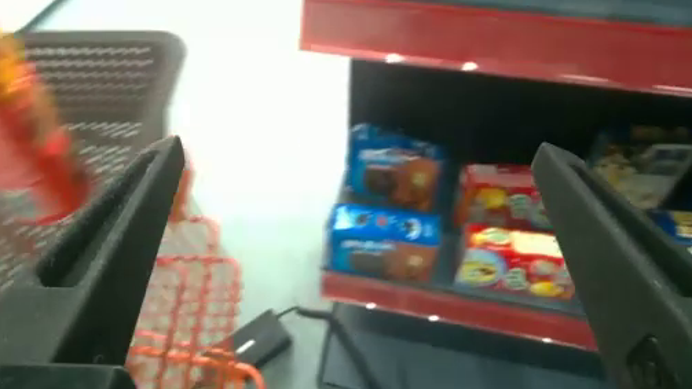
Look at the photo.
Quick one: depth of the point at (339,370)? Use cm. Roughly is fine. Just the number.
93

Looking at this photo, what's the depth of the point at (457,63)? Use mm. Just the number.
312

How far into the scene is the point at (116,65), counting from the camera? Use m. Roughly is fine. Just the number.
0.37

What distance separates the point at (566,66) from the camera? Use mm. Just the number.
305

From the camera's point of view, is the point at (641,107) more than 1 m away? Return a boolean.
false

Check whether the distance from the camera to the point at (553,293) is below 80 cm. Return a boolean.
true

